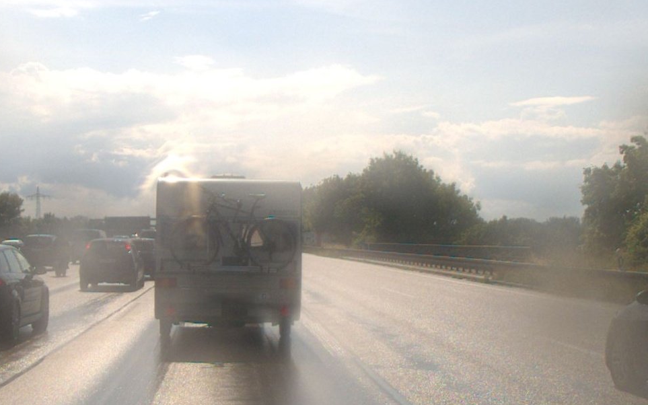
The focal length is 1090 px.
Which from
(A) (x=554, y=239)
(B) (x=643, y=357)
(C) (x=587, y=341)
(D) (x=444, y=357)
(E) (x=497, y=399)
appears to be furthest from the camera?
(A) (x=554, y=239)

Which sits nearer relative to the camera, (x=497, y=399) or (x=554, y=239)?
(x=497, y=399)

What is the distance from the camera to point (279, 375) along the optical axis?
50.7ft

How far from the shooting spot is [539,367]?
44.1 ft

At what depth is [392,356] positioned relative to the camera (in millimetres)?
14343

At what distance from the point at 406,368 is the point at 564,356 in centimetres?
254

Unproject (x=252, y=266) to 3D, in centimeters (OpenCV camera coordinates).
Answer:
(-100, 84, 1508)

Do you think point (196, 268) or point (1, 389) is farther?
point (196, 268)

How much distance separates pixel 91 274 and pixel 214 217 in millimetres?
16321

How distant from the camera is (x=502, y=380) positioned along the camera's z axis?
1198 cm

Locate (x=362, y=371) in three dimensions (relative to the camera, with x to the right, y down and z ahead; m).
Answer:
(0.45, 1.89, 12.76)

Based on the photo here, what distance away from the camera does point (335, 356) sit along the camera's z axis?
14.0 metres

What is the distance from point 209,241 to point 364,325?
4.72 meters

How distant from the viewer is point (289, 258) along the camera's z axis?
1555 cm

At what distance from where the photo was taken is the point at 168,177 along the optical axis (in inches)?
651

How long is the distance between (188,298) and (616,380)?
6.05 metres

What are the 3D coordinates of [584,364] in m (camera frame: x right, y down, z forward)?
(3.20, 1.91, 13.67)

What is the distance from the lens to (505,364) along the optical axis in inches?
528

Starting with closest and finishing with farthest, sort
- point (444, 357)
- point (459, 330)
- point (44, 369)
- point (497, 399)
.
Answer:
point (497, 399) → point (44, 369) → point (444, 357) → point (459, 330)

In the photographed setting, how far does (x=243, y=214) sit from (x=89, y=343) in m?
2.85

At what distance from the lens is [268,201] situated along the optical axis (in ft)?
51.4

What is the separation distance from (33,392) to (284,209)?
234 inches

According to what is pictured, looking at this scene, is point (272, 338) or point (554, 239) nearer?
point (272, 338)
